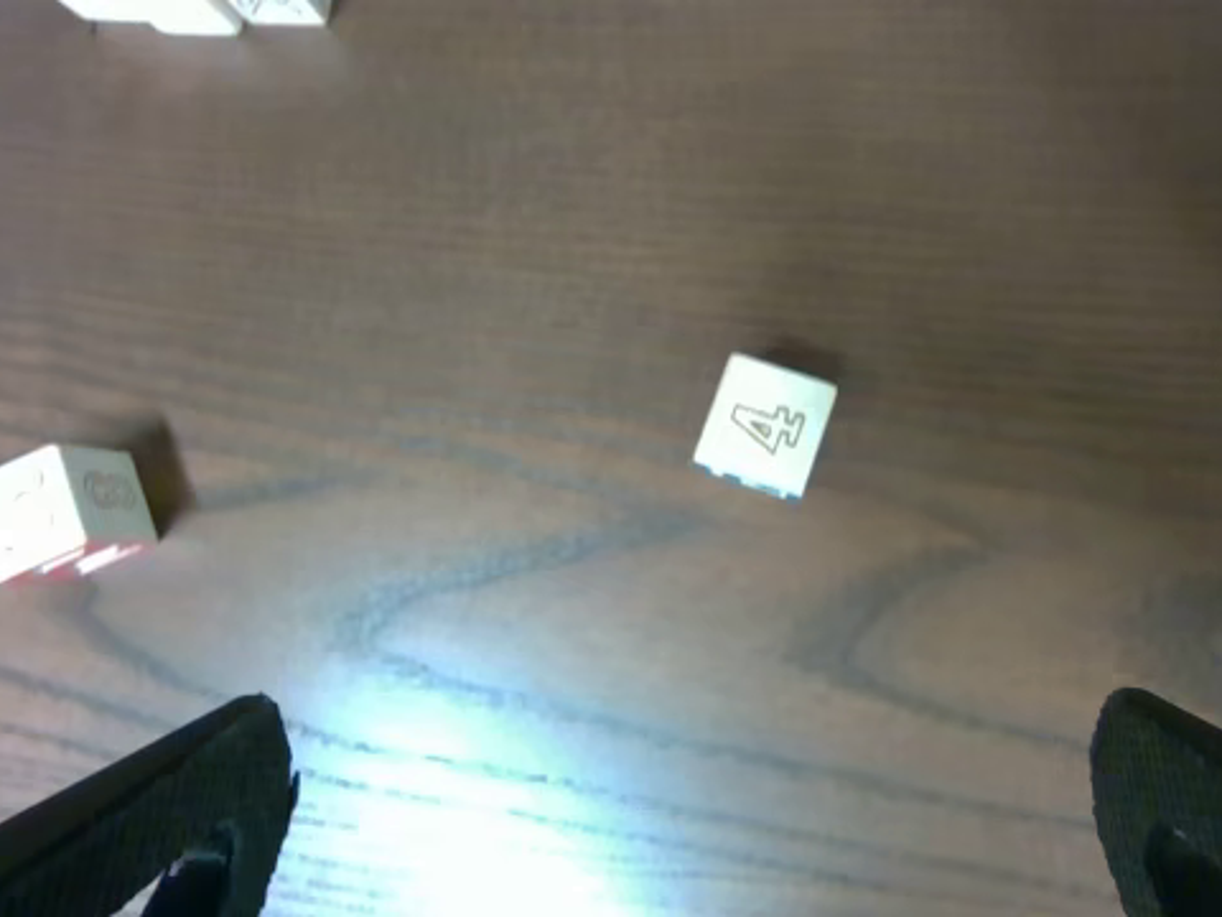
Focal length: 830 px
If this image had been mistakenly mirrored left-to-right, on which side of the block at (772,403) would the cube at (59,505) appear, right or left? Right
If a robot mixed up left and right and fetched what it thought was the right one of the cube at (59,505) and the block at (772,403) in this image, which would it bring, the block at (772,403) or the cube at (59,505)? The cube
